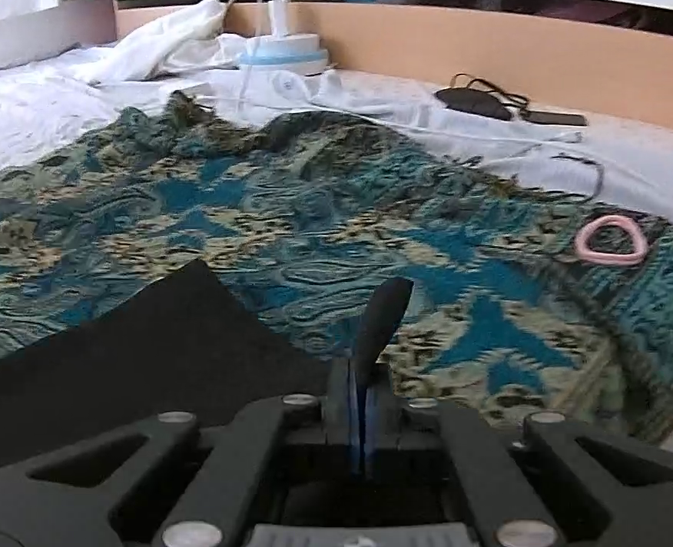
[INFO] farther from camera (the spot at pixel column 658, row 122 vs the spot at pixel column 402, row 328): the spot at pixel column 658, row 122
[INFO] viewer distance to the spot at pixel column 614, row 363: 10.8 inches
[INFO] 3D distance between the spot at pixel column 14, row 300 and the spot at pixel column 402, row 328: 9.7 inches
